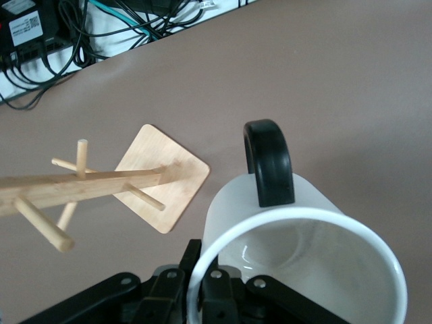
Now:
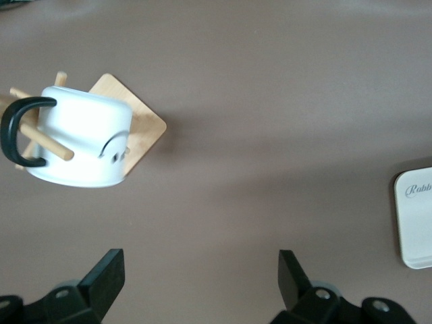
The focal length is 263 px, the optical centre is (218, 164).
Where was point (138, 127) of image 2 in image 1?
[180, 174]
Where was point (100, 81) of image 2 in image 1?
[140, 132]
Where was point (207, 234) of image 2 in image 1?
hidden
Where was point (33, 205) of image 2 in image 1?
[92, 261]
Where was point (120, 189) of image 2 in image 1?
[170, 240]
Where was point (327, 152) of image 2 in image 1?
[408, 175]
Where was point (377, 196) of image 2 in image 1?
out of view
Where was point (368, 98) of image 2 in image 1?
out of view
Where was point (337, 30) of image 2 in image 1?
[397, 25]
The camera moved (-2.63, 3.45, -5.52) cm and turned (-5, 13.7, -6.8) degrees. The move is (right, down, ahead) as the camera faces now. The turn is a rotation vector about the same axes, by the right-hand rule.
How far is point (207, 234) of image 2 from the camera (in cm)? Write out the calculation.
Match in image 1: hidden, so can't triangulate
Depth ≈ 55.5 cm
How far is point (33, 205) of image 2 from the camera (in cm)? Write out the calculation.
Match in image 1: (92, 261)
Lens distortion: small
With the camera's turn undone = (92, 261) rotated by (5, -13.7, 6.8) degrees = (-3, 228)
Shift in x = -3 - 33 = -36 px
Pixels from centre = -3 - 218 = -221 px
Depth = (focal length × move right - pixels from centre × move ahead) / shift = (263 × (-2.63) - (-221) × (-5.52)) / (-36) = (-691.69 - 1219.92) / (-36) = -1911.61 / (-36) = 53.1 cm
